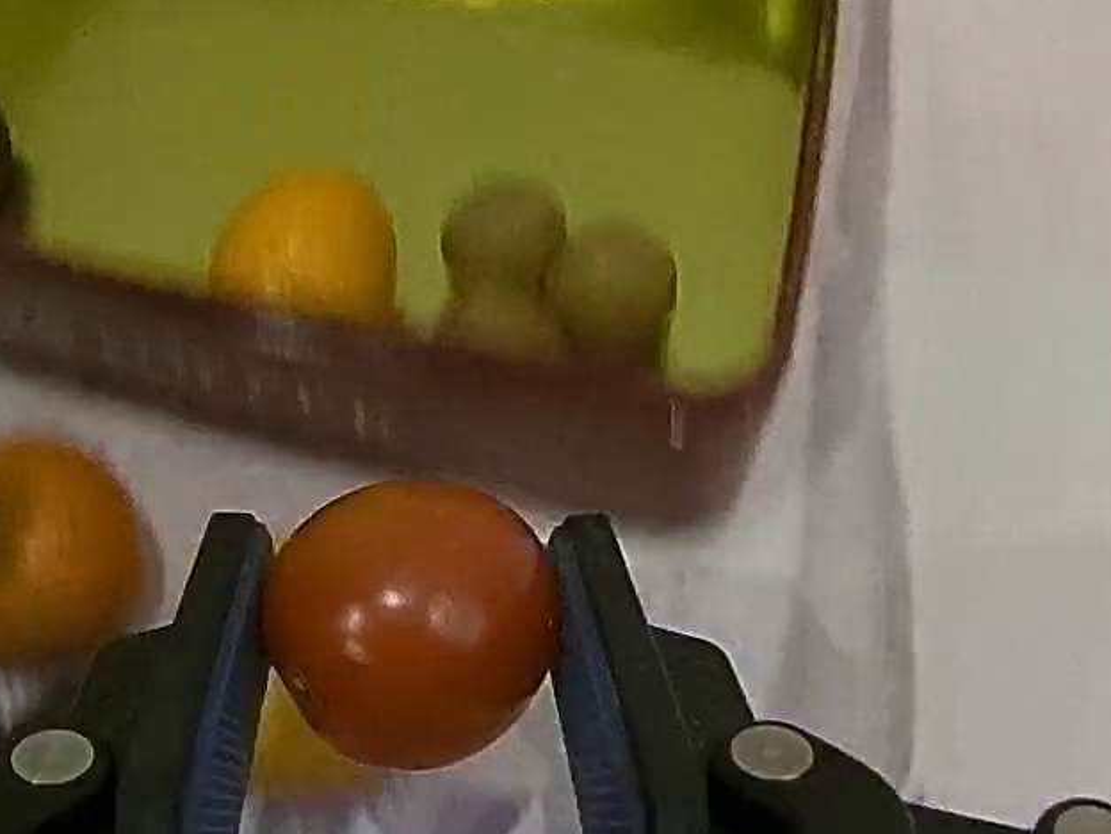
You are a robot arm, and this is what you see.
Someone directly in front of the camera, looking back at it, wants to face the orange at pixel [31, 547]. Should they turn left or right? Right.
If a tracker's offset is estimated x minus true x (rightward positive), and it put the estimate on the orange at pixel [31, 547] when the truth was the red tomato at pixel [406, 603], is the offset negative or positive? Negative.
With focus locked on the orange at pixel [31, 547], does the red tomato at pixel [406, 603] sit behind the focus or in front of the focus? In front of the focus.
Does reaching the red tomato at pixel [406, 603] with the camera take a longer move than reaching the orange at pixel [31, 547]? No.
